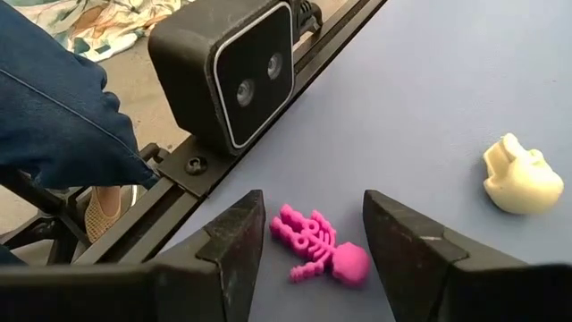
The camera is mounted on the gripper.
Input: How far is the pink skeleton near column 318, row 248 from the end of the gripper fingers? Reply in plain English.
Output: The pink skeleton near column 318, row 248 is 0.019 m away.
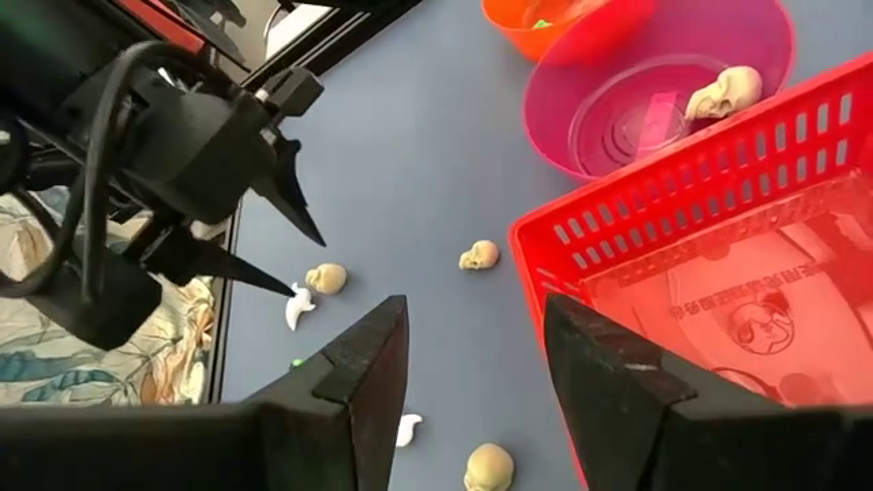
Input: How far is the skull from the end of the gripper fingers? Reply in plain English.
Output: The skull is 0.189 m away.
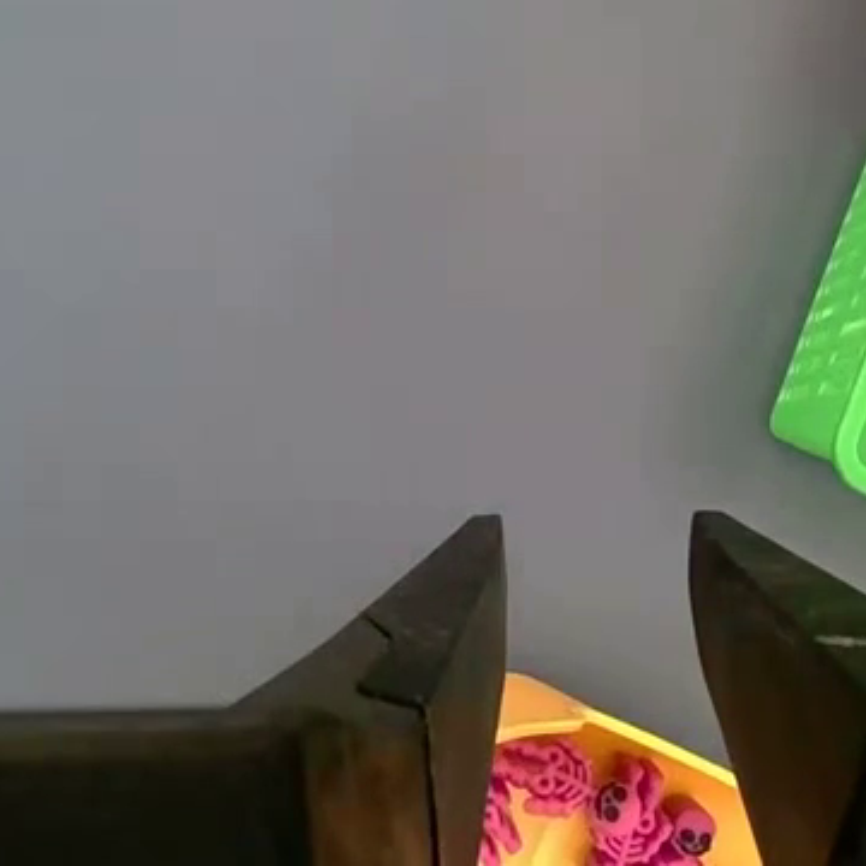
Input: How far is the yellow tray near column 573, row 720 from the end of the gripper fingers? Reply in plain English.
Output: The yellow tray near column 573, row 720 is 0.055 m away.
